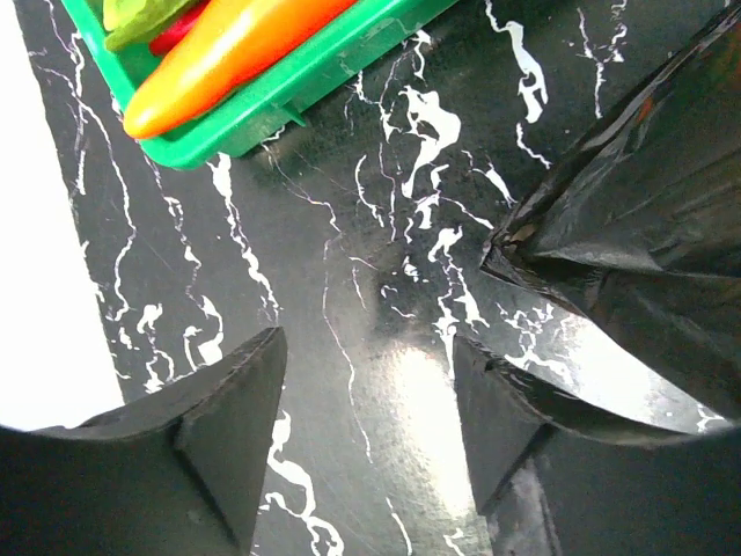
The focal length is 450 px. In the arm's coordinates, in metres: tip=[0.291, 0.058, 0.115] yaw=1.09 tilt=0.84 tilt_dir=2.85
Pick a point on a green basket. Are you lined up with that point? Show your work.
Green basket: pixel (374, 26)
Where the gripper would land if lowered vertically: (408, 309)
Offset right in the picture ~ -0.007 m
Offset up in the picture ~ 0.123 m
Picture right, in the arm's axes = (cos(yaw), sin(yaw)) = (cos(1.09), sin(1.09)) = (0.462, 0.887)
Picture up, in the arm's axes = (-sin(yaw), cos(yaw)) = (-0.887, 0.462)
Move = offset right * picture right + offset up * picture up = -0.007 * (0.462, 0.887) + 0.123 * (-0.887, 0.462) = (-0.112, 0.051) m
Target = tip + move = (0.291, 0.058) + (-0.112, 0.051) = (0.179, 0.109) m
Distance to move = sqrt((-0.112)**2 + 0.051**2) = 0.123 m
Lined up (within 0.02 m)? 0.123 >= 0.02, so no
